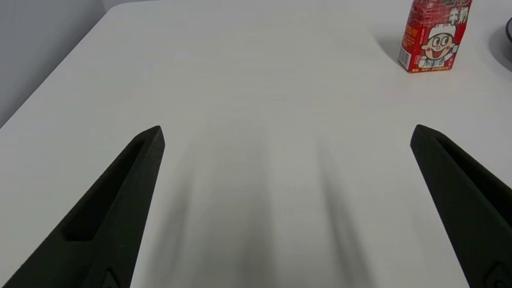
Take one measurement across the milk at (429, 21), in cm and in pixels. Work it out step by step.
Actual span ≈ 5.6 cm
Edges: (408, 16), (464, 30)
Apparent span = √((464 − 408)² + (30 − 16)²) = 58 px
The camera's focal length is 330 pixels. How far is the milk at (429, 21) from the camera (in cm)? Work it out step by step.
Depth = focal length × actual span / apparent span = 330 × 5.6 / 58 = 31.9 cm
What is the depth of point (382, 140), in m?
0.27
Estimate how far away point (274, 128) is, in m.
0.29
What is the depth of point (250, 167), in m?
0.26
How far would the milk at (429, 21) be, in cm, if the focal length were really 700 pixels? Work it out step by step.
Depth = focal length × actual span / apparent span = 700 × 5.6 / 58 = 67.6 cm
